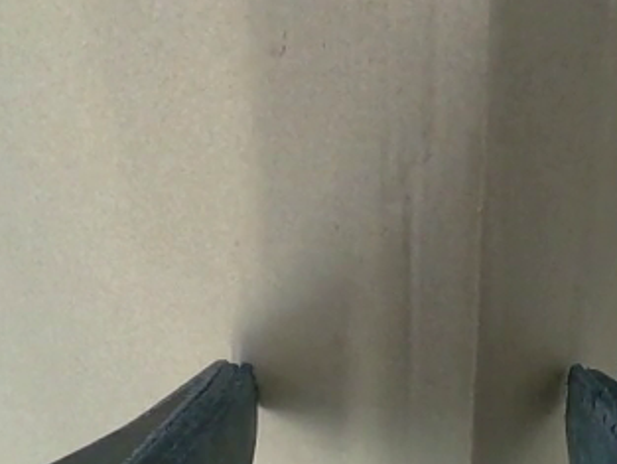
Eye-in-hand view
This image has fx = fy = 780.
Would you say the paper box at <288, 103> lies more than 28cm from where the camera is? no
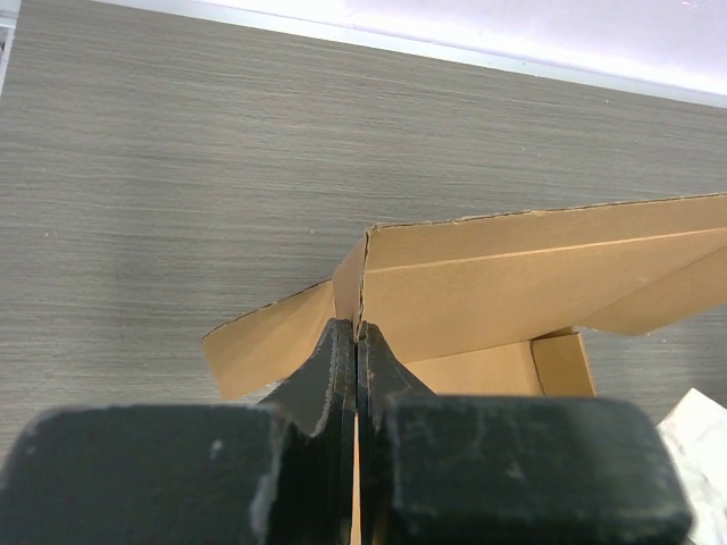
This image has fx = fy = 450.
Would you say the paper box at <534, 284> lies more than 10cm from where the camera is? yes
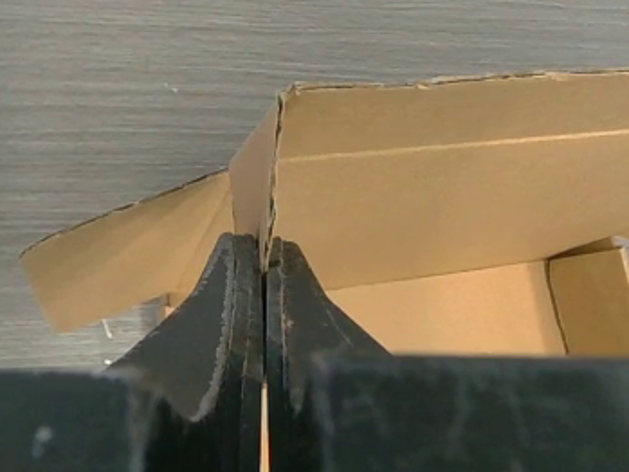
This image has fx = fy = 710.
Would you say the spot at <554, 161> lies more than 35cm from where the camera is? no
